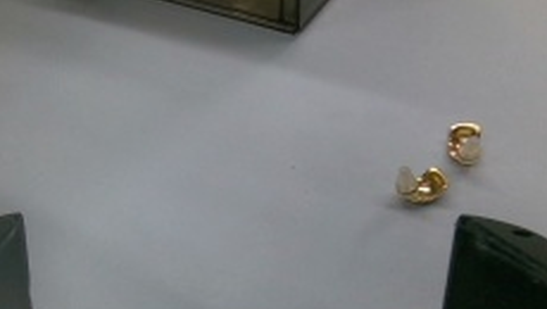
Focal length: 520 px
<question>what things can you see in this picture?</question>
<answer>two small gold earring-like pieces with pale ends, part of a dark-edged box at the top, and the dark gripper fingers at the bottom corners.</answer>
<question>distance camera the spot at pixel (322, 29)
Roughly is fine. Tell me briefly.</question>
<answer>The depth is 23 centimeters.</answer>
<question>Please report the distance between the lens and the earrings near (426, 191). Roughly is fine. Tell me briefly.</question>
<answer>Roughly 16 centimeters from the viewpoint.</answer>
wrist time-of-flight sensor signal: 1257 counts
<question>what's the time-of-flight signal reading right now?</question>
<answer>1257 counts</answer>
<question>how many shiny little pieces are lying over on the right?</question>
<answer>two</answer>
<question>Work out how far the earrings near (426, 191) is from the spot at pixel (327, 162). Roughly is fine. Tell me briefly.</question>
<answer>approx 3 centimeters</answer>
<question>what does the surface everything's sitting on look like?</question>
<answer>it's a plain, smooth, pale grey-blue surface.</answer>
